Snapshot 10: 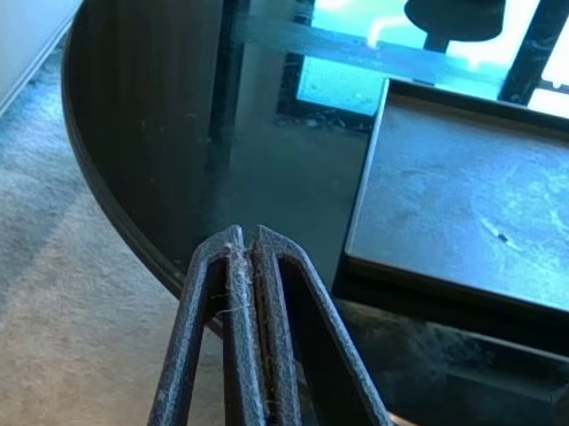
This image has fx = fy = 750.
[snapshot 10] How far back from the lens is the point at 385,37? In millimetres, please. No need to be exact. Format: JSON {"result_mm": 807}
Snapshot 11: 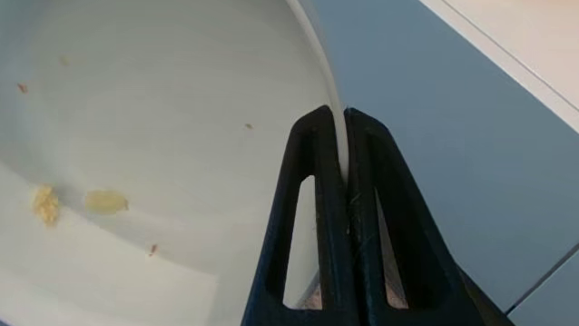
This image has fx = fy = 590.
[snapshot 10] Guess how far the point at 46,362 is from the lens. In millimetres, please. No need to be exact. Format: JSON {"result_mm": 958}
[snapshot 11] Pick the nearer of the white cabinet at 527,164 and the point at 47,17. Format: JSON {"result": "point at 47,17"}
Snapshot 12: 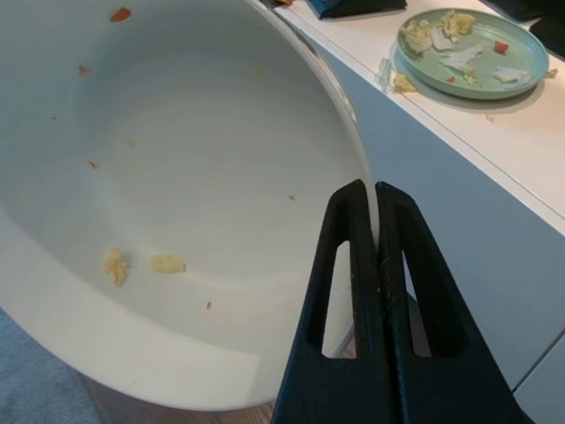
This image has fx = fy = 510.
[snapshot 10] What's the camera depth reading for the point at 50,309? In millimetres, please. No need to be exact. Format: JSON {"result_mm": 1028}
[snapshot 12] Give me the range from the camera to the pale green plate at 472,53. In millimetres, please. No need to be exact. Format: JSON {"result_mm": 679}
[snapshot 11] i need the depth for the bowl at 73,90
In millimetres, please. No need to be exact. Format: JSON {"result_mm": 179}
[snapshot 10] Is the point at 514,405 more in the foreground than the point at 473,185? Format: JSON {"result": true}
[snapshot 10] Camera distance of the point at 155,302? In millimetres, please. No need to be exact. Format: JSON {"result_mm": 1059}
